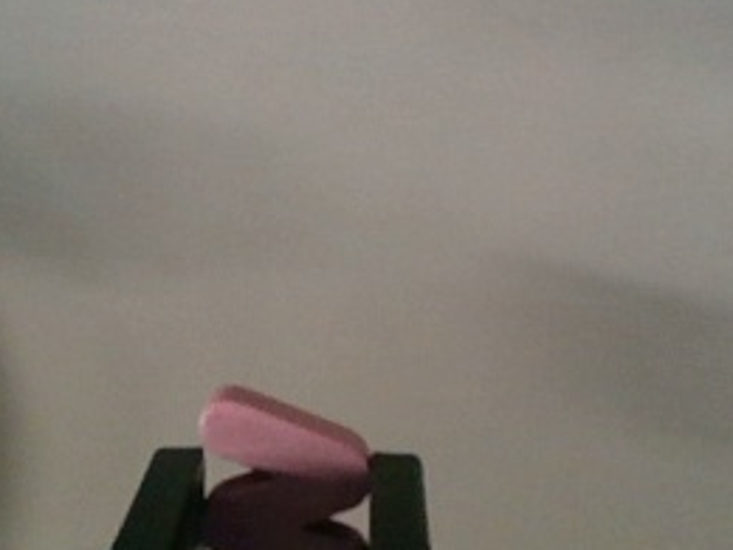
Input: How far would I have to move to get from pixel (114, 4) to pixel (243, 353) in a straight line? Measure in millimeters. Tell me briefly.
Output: Pixel (243, 353) lies at a distance from pixel (114, 4) of about 93 mm.
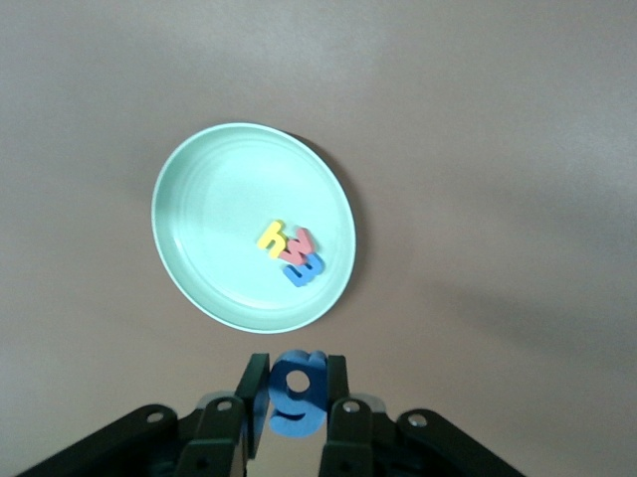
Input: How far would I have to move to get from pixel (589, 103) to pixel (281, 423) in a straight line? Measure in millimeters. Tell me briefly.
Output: Pixel (281, 423) lies at a distance from pixel (589, 103) of about 303 mm.
